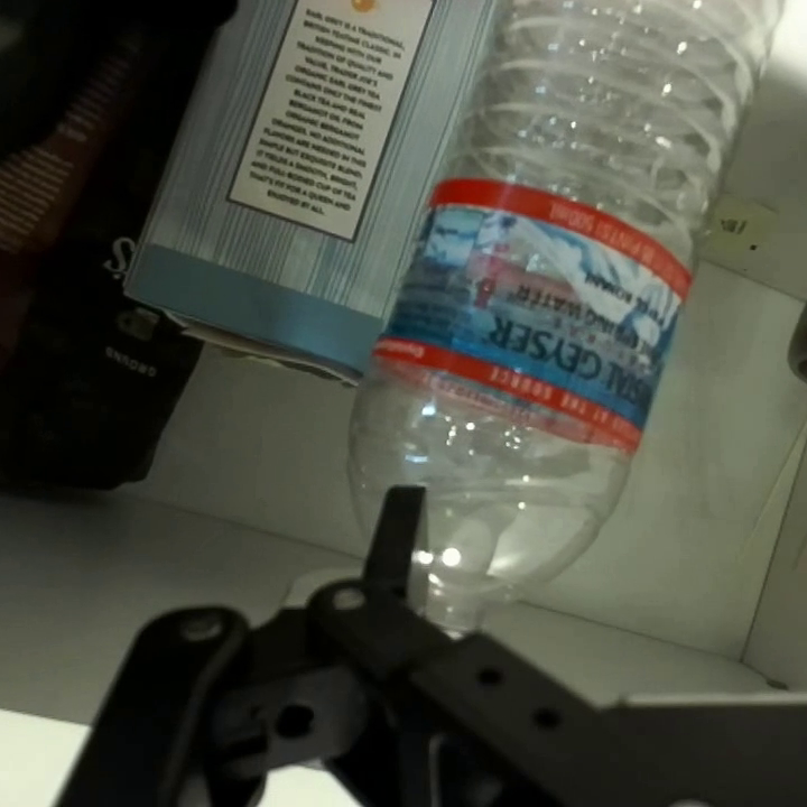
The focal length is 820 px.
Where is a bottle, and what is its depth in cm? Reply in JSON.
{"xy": [520, 351], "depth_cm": 15.8}
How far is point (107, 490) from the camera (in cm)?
36.2
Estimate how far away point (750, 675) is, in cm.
44.1
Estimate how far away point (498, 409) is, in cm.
15.9
